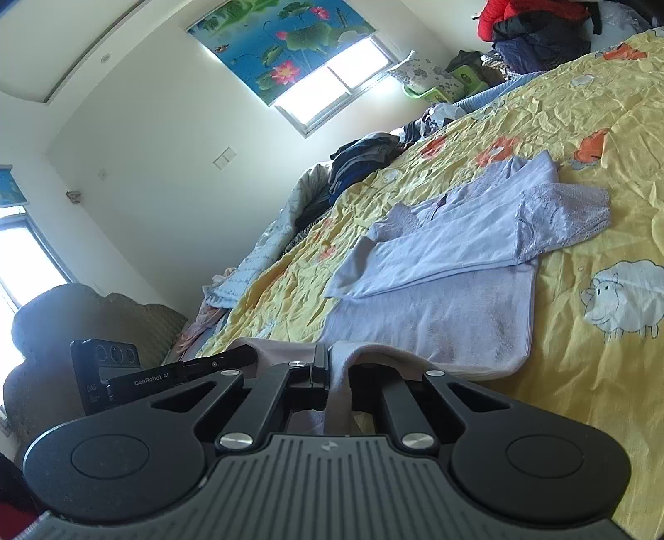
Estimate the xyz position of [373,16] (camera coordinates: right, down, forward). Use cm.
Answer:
(41.8, -238.0, 204.5)

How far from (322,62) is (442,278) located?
2.53m

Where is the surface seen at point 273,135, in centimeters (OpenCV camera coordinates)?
(-42.7, -111.9, 223.6)

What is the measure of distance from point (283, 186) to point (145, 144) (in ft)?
4.05

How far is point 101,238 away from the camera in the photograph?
6.823 feet

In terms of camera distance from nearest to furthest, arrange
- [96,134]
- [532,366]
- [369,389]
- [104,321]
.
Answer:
[369,389] < [532,366] < [104,321] < [96,134]

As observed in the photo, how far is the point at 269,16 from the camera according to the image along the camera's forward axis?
191.8cm

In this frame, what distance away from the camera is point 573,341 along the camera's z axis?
151 millimetres

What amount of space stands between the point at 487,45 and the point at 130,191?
3.23 metres

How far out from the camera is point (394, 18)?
207.4cm

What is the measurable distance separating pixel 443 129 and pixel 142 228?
235.1 centimetres

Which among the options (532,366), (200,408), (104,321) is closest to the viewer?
(200,408)

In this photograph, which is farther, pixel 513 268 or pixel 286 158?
pixel 286 158

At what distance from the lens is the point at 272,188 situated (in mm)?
2339

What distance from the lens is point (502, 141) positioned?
44.9 centimetres

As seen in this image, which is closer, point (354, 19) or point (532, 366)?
point (532, 366)

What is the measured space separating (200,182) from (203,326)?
1.34 meters

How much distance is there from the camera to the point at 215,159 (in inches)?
86.47

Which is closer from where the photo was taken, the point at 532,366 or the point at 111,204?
the point at 532,366

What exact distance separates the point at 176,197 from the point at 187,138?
1.607 feet

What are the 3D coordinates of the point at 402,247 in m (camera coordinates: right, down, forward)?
(0.108, -0.044, 0.439)

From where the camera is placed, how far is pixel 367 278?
17.73 inches

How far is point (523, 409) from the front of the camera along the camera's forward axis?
2.37 inches
